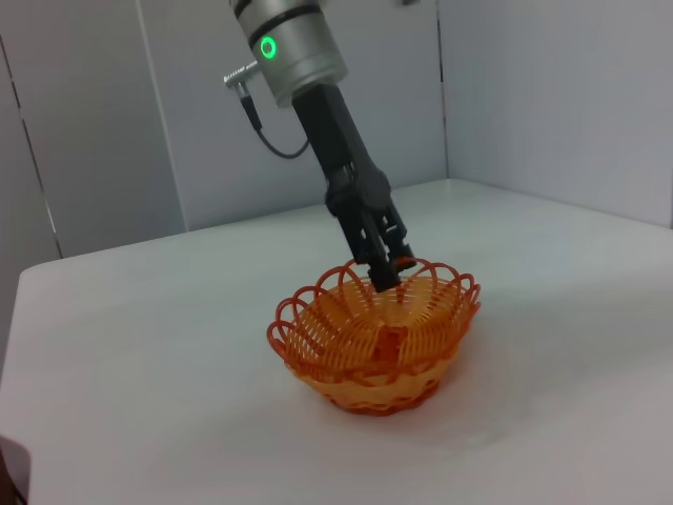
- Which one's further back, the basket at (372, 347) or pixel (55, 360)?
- Pixel (55, 360).
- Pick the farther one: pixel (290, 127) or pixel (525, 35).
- Pixel (290, 127).
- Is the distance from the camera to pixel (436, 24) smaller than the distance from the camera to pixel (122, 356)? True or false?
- False.
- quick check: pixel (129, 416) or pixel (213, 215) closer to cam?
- Pixel (129, 416).
